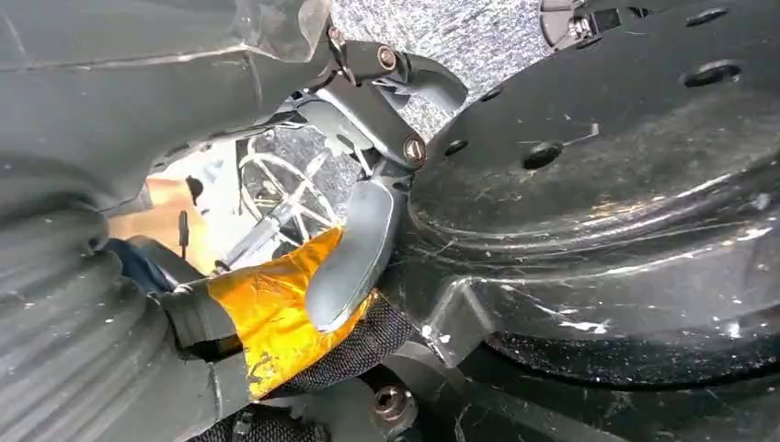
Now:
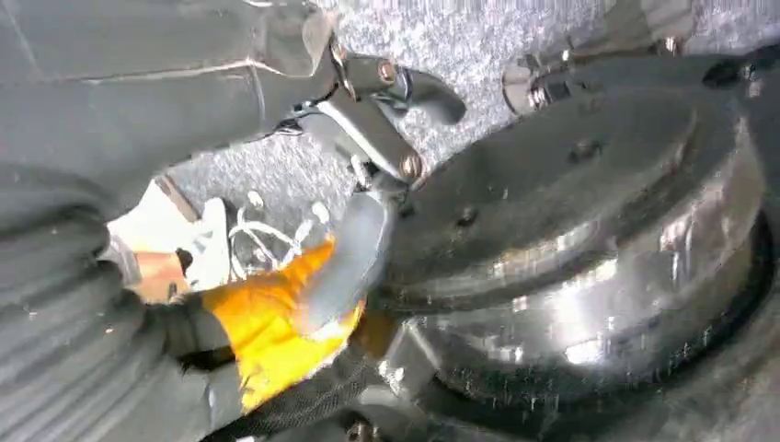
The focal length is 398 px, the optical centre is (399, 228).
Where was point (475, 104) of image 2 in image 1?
[507, 33]
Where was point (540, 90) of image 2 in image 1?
[584, 18]
